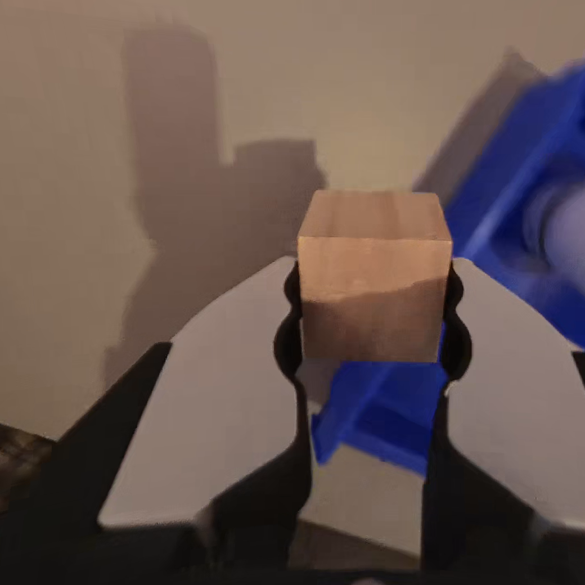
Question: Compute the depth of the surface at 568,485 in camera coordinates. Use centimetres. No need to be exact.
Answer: 6 centimetres

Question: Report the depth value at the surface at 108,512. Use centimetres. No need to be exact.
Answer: 7 centimetres

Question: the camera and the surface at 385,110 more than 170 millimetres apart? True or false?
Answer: true

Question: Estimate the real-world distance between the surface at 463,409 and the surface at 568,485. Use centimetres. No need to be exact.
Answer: 2 centimetres

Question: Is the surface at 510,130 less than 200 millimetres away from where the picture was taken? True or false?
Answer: false

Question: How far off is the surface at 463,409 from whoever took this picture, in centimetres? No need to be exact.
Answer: 7 centimetres

